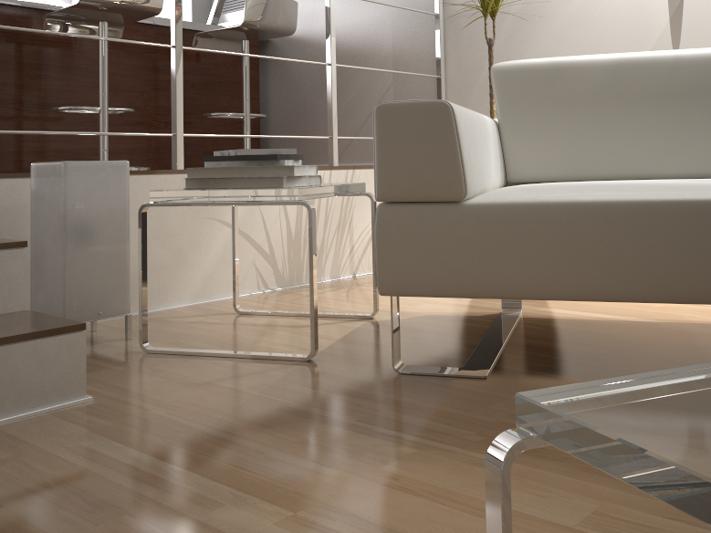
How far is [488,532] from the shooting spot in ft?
2.35

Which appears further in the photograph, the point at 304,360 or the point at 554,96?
the point at 554,96

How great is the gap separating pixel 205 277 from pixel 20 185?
28.4 inches

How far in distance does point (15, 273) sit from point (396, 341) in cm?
84

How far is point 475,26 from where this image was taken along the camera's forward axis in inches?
141

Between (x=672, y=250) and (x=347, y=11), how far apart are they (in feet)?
9.95

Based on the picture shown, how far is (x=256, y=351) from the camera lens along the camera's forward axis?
6.67 feet

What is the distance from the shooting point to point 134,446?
1.38m

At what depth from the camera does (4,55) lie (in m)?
3.43

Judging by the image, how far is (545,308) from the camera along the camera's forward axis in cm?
252

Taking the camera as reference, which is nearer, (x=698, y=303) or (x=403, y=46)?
(x=698, y=303)

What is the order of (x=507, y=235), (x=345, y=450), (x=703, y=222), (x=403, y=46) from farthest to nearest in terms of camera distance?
(x=403, y=46), (x=507, y=235), (x=703, y=222), (x=345, y=450)

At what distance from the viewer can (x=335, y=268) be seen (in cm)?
324

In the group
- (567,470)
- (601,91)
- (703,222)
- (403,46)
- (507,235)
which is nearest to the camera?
(567,470)

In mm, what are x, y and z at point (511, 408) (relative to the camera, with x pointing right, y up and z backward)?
(285, -254, -1531)

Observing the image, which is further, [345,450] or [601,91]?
[601,91]

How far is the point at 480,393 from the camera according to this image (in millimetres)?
1628

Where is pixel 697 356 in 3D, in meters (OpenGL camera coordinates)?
(0.78, -0.20, -1.88)

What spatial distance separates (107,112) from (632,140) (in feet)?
7.41

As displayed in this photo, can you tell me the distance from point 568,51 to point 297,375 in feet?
7.04

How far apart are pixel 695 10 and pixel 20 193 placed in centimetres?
247

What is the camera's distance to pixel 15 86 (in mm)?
3484

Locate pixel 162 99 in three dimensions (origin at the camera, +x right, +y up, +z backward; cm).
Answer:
(-100, 85, -405)
